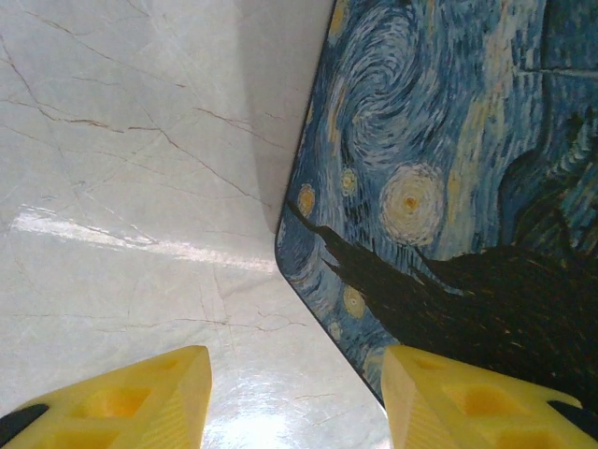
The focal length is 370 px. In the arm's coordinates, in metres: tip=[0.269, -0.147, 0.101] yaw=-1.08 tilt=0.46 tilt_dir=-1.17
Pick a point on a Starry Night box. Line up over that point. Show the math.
Starry Night box: at (448, 186)
Where the gripper would land: (208, 225)
Error right in the image ≈ 0.043 m
Error up in the image ≈ 0.040 m
Image right, in the arm's axes = (cos(yaw), sin(yaw)) = (cos(-1.08), sin(-1.08)) = (0.471, -0.882)
Image up, in the arm's axes = (-sin(yaw), cos(yaw)) = (0.882, 0.471)
Move = error right × image right + error up × image up = 0.043 × (0.471, -0.882) + 0.040 × (0.882, 0.471) = (0.056, -0.019) m
Goal = tip + move = (0.269, -0.147) + (0.056, -0.019) = (0.325, -0.166) m
Distance to move = √(0.056² + (-0.019)²) = 0.059 m
Lined up before moving (within 0.02 m)? 0.059 ≥ 0.02, so no
